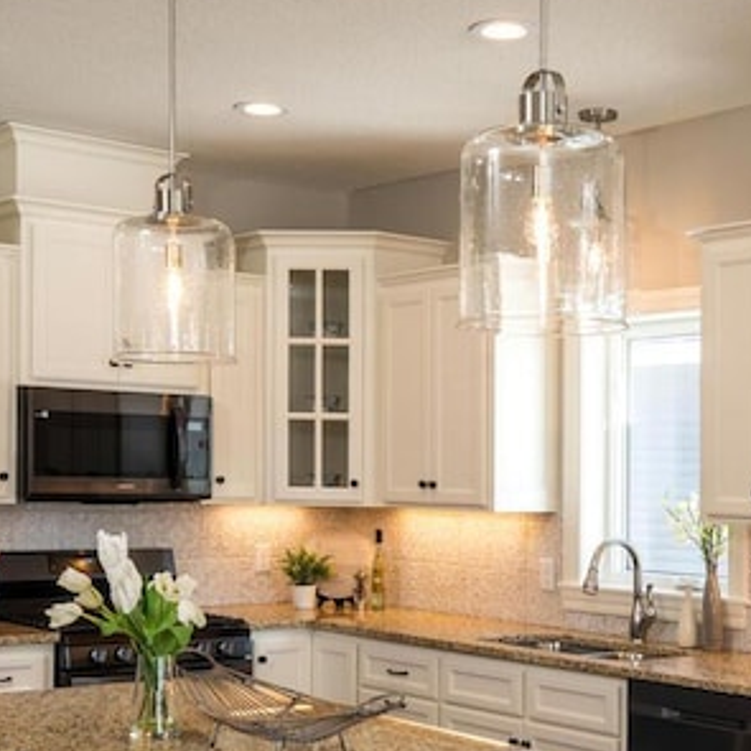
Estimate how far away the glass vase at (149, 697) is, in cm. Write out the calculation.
Endpoints: (157, 656), (151, 740)
Actual size: about 17.7 cm
Size in pixels = sqrt((157 - 151)^2 + (740 - 656)^2) = 84 px
Focal length: about 1520 px
Depth = focal length * actual size / size in pixels = 1520 * 17.7 / 84 = 320.3 cm
